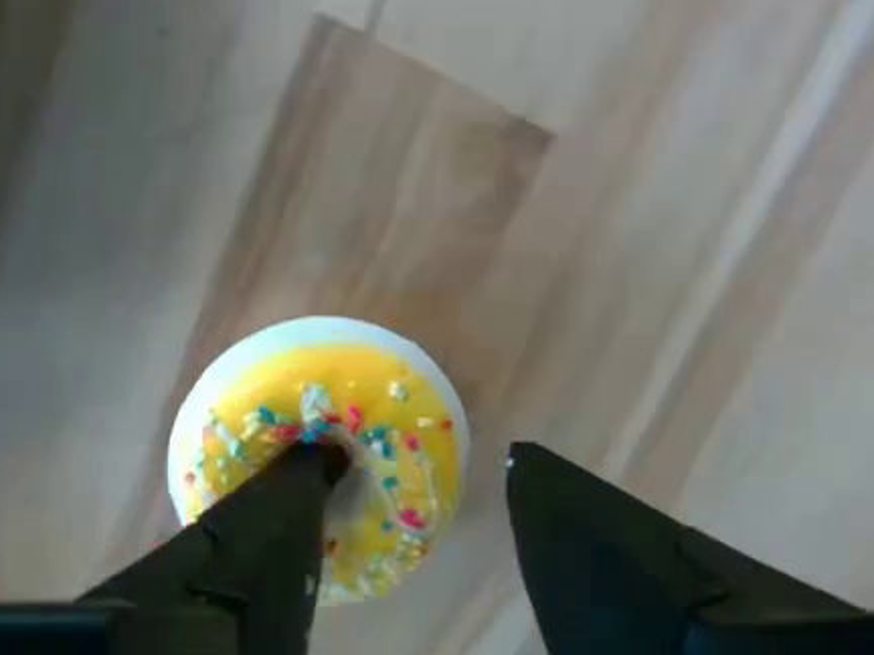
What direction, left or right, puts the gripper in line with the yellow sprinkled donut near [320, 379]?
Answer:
Left
